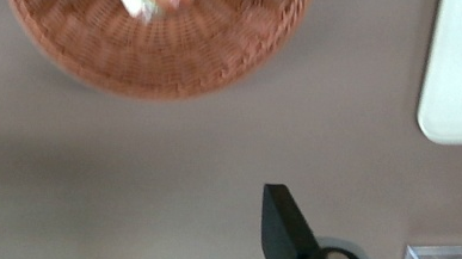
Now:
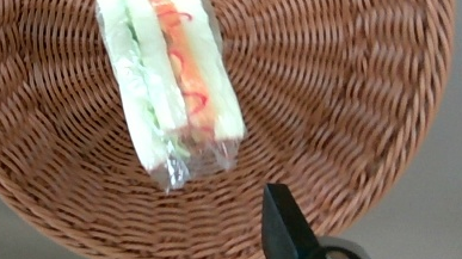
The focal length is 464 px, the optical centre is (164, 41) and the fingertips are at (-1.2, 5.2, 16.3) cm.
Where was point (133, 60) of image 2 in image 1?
out of view
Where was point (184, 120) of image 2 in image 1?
out of view
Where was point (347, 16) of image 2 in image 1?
out of view
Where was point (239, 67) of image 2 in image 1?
out of view
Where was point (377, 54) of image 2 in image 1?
out of view
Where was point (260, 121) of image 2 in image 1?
out of view
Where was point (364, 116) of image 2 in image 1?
out of view
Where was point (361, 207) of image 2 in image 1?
[285, 31]
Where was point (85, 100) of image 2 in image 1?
[99, 2]
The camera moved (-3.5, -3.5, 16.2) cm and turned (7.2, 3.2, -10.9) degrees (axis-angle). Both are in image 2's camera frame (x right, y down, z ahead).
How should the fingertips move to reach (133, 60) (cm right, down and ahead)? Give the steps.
Match in image 1: out of view, so can't triangulate
Depth by eye ≈ 20.9 cm
Right of the camera = (x − centre x) × depth / focal length = (133 − 164) × 20.9 / 464 = -1.4 cm
Down from the camera = (y − centre y) × depth / focal length = (60 − 41) × 20.9 / 464 = 0.9 cm
Offset = (right, down, depth) − fingertips = (-1.4, 0.9, 20.9) − (-1.2, 5.2, 16.3) = (-0.2, -4.3, 4.6) cm
Would closing now pinch that exact spot? no
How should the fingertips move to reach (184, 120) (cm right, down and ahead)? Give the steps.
Match in image 1: out of view, so can't triangulate
Depth by eye ≈ 19.4 cm
Right of the camera = (x − centre x) × depth / focal length = (184 − 164) × 19.4 / 464 = 0.8 cm
Down from the camera = (y − centre y) × depth / focal length = (120 − 41) × 19.4 / 464 = 3.3 cm
Offset = (right, down, depth) − fingertips = (0.8, 3.3, 19.4) − (-1.2, 5.2, 16.3) = (2.0, -1.9, 3.1) cm
Would closing now pinch that exact spot? no
